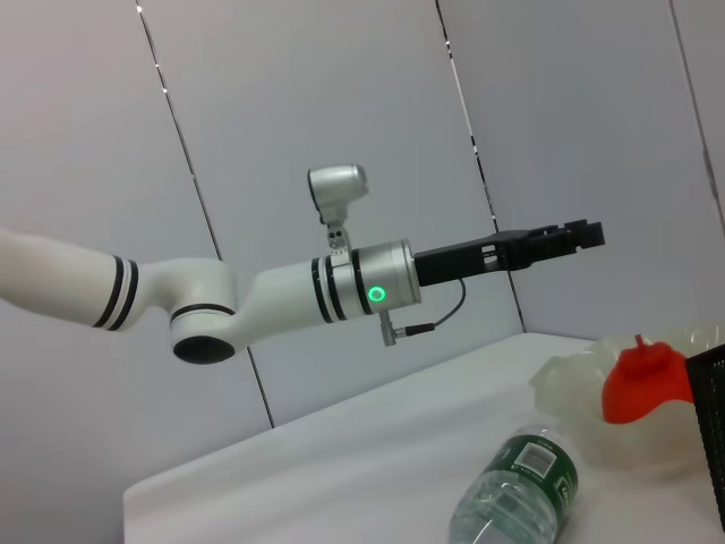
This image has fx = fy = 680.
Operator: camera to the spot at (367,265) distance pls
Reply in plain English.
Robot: That's 57 centimetres.
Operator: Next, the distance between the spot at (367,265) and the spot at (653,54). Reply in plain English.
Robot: They're about 36 centimetres apart.
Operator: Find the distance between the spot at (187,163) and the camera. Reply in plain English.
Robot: I'd say 89 centimetres.
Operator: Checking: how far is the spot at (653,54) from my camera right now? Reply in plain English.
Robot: The spot at (653,54) sits about 67 centimetres away.
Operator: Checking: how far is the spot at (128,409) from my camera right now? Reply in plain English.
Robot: Its depth is about 87 centimetres.
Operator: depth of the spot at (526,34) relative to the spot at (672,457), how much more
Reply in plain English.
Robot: My estimate is 32 centimetres.
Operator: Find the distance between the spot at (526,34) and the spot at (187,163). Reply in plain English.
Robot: It comes to 45 centimetres.
